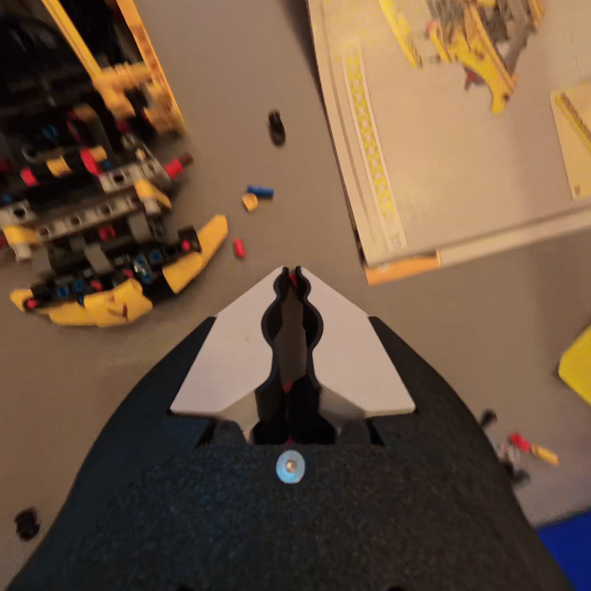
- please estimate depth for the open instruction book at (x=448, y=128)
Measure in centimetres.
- 15.7 cm, roughly.
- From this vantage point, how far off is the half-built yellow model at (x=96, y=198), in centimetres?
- Roughly 12.1 cm.
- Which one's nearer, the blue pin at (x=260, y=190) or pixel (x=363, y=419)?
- The nearer one is pixel (x=363, y=419).
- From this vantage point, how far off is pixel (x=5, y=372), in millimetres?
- About 143 mm.
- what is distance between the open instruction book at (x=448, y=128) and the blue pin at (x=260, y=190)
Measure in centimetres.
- roughly 12.5 cm
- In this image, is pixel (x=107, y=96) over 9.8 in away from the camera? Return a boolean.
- False
